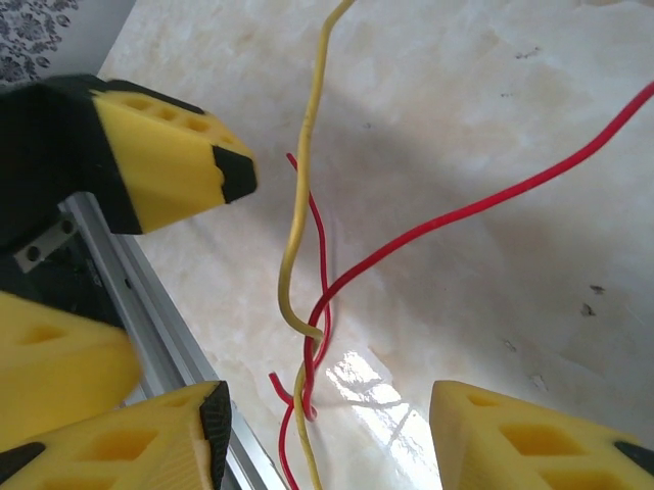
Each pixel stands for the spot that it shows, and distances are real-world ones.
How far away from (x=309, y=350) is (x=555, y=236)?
0.413ft

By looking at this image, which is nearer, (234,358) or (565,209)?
(565,209)

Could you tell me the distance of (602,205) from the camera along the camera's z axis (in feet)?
0.492

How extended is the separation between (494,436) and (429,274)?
12.1 cm

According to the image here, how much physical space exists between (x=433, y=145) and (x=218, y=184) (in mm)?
108

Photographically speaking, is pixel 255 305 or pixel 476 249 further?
pixel 255 305

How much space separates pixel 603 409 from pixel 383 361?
85 millimetres

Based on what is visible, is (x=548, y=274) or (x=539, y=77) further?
(x=539, y=77)

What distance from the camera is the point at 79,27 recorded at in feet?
1.705

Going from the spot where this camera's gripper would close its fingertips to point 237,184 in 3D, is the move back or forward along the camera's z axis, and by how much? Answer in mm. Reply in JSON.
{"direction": "forward", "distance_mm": 58}

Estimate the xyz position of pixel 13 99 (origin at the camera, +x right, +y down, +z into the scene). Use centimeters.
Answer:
(-10.5, -5.0, 13.3)

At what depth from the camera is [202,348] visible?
0.860 feet

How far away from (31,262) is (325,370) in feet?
0.447

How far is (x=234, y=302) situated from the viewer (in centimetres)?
25.5

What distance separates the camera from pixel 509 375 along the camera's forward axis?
0.507 ft

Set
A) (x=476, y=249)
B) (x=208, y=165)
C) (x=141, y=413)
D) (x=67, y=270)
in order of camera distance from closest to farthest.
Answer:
(x=141, y=413), (x=208, y=165), (x=476, y=249), (x=67, y=270)

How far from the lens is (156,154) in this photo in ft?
0.492

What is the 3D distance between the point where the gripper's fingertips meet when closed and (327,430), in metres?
0.114

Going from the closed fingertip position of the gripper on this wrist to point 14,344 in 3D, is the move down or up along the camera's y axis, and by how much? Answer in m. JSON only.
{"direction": "up", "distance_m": 0.019}

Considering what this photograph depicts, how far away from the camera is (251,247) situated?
0.845 feet

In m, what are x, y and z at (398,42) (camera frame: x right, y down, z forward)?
(0.040, -0.118, 0.227)

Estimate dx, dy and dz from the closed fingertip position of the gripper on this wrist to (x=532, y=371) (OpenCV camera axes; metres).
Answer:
(0.077, 0.011, 0.057)

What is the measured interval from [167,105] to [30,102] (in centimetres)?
4.5

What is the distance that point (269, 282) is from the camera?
9.52 inches

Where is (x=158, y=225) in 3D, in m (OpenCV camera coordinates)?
(-0.071, -0.010, 0.170)

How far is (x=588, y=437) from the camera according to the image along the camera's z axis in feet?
0.212

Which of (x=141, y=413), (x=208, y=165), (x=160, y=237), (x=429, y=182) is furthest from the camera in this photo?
(x=160, y=237)
